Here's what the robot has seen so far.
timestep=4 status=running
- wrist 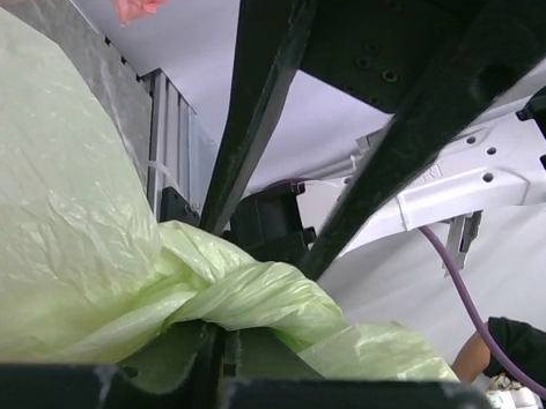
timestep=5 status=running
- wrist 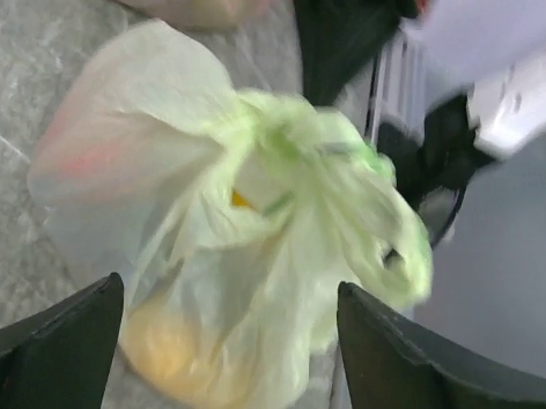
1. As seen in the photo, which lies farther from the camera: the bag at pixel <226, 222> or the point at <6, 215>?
point at <6, 215>
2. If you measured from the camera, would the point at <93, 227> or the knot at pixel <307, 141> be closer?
knot at pixel <307, 141>
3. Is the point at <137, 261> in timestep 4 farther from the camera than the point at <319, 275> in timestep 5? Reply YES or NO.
NO.
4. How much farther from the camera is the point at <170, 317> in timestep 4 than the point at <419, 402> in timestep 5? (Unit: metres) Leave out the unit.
0.022
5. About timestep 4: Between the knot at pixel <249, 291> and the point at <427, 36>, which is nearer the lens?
knot at pixel <249, 291>
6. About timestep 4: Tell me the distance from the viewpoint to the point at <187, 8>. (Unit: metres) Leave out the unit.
0.547
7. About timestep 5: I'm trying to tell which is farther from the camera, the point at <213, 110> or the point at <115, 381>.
point at <115, 381>
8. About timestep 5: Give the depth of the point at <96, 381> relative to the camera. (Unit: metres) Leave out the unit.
0.120
